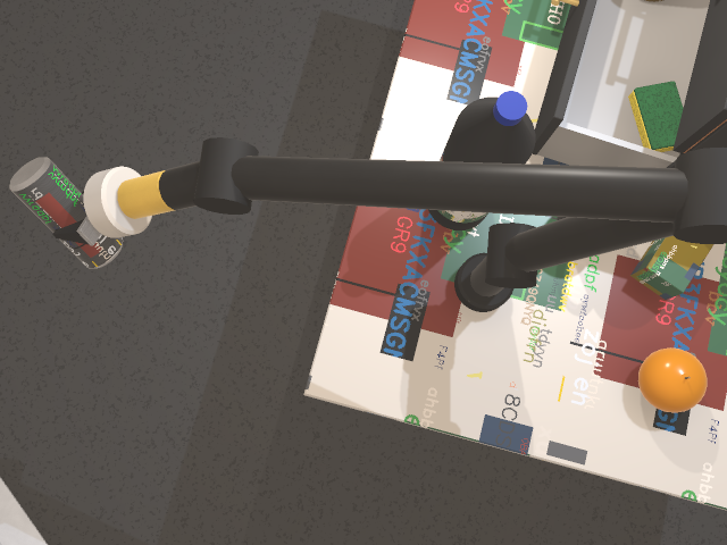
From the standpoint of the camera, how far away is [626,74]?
3.579 feet

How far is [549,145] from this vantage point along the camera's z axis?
1.026 m

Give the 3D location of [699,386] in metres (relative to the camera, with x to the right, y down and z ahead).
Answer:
(0.409, 0.139, 0.945)

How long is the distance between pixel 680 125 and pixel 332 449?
0.978m

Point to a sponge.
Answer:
(657, 115)

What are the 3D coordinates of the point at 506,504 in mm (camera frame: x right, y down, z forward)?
(295, 480, 1604)

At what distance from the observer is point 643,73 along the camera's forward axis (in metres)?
1.092

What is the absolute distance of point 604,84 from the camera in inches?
42.76

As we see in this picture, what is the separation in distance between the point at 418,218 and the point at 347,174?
355 millimetres

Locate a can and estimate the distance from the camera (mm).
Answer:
(60, 208), 849 mm

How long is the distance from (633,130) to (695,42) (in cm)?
16.7

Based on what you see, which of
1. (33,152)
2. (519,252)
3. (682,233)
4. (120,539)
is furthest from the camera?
(33,152)

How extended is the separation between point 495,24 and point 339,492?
38.22 inches

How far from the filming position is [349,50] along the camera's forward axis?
179.1 centimetres

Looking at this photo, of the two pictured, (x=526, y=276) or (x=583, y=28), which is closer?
(x=526, y=276)

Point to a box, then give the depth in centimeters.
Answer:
(670, 266), 99.0 centimeters

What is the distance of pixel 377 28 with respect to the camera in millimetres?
1805

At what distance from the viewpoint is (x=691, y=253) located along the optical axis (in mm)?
995

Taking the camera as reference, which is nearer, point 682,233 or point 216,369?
point 682,233

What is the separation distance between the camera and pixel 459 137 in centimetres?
81.4
